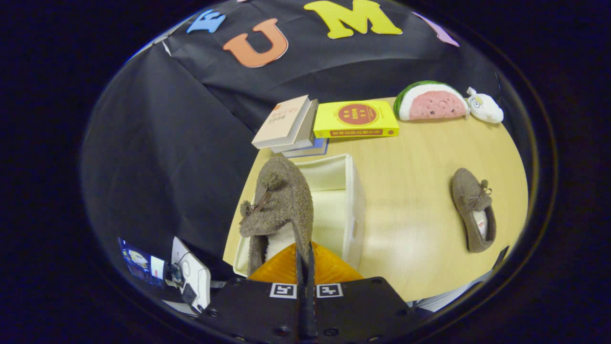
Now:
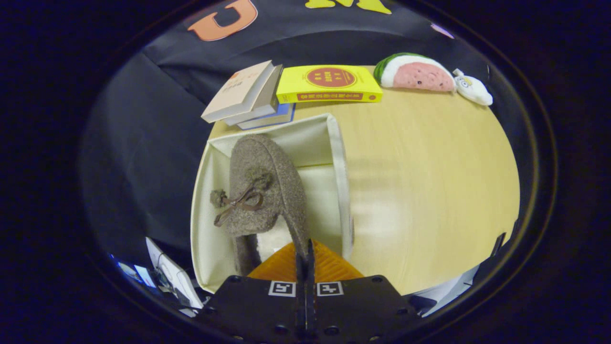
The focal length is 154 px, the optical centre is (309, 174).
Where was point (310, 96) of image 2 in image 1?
[340, 133]
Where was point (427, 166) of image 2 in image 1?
[433, 190]
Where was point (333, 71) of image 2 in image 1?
[359, 108]
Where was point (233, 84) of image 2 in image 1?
[277, 117]
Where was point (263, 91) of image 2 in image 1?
[303, 126]
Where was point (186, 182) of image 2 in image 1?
[227, 196]
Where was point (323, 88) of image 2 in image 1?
[351, 125]
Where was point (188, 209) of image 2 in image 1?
[224, 219]
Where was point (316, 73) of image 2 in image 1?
[345, 110]
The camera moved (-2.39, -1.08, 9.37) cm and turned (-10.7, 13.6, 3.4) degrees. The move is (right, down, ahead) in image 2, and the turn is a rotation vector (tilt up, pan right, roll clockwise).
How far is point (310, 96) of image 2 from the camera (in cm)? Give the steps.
In image 1: (340, 133)
Lens distortion: too large to triangulate
Estimated depth ≈ 34.1 cm
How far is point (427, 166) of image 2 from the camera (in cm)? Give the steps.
In image 1: (433, 190)
Lens distortion: too large to triangulate
Estimated depth ≈ 26.0 cm
